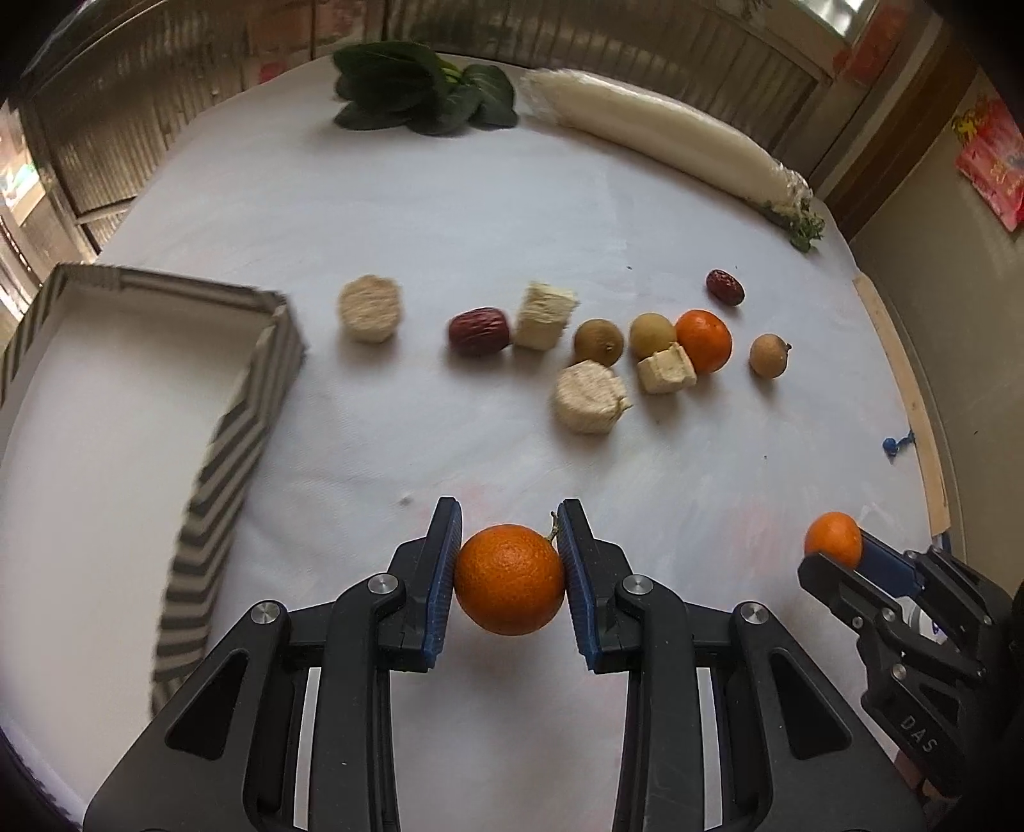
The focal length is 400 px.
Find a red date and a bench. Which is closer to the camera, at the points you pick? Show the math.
Red date: pixel (479, 330), depth ≈ 16.2 cm
Bench: pixel (448, 212), depth ≈ 21.1 cm
Compare the depths: 16.2 < 21.1
Closer to the camera: red date
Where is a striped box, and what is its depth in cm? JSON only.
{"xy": [192, 532], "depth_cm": 9.1}
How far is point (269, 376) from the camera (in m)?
0.127
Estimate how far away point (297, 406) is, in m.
0.148
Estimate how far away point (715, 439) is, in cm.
18.2
